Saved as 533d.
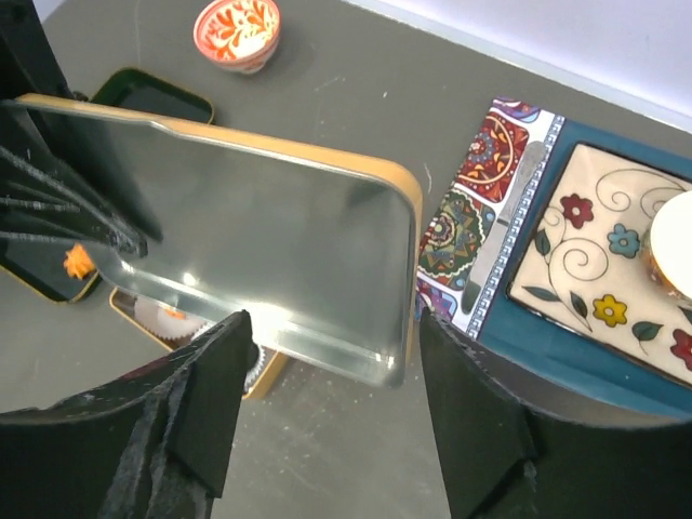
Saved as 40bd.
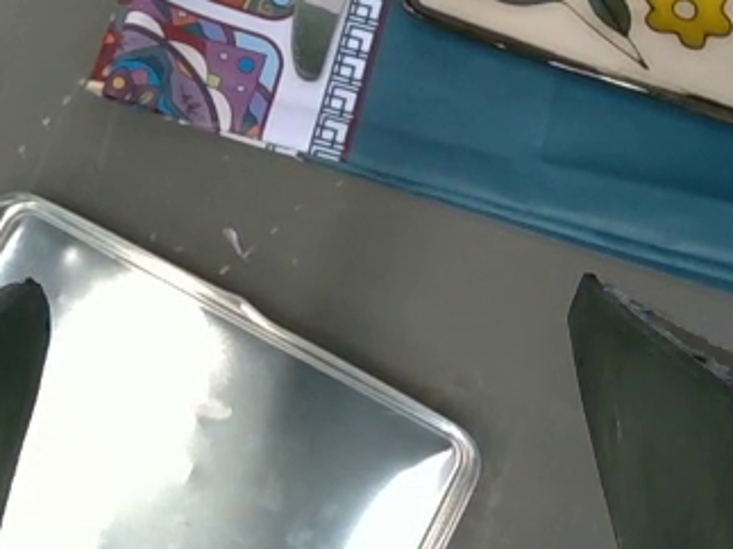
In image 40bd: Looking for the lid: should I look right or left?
left
